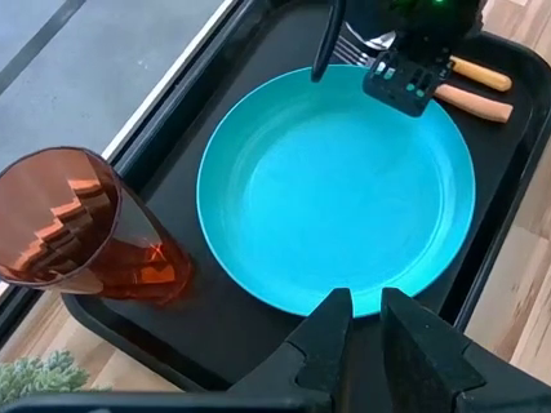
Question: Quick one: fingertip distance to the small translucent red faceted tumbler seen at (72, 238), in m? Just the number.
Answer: 0.277

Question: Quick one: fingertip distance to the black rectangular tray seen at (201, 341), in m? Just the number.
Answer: 0.301

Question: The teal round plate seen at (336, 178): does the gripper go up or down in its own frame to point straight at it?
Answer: down

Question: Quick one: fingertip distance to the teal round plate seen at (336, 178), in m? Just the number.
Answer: 0.316

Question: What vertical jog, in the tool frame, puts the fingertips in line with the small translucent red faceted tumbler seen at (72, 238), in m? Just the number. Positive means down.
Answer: 0.049

